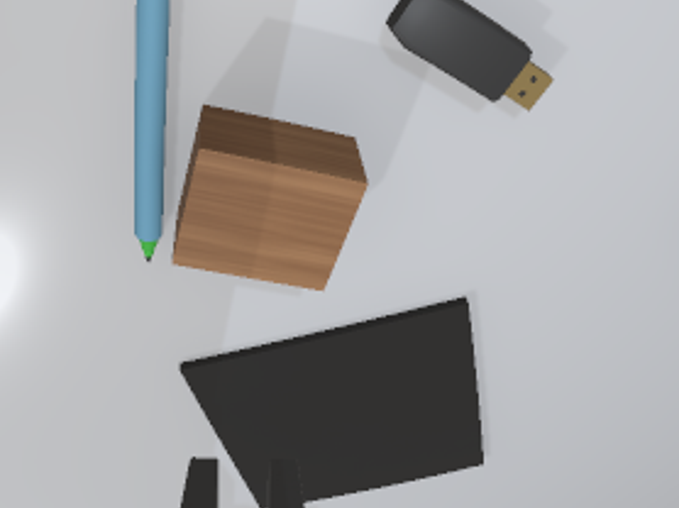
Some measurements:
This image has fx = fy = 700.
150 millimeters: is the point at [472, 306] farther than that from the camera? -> Yes.
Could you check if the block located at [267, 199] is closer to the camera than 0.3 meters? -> Yes.
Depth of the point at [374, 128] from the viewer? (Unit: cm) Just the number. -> 20.5
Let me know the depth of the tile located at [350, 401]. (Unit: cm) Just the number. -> 27.6
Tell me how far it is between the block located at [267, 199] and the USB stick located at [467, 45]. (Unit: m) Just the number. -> 0.068
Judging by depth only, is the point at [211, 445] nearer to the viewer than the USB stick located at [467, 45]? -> No.
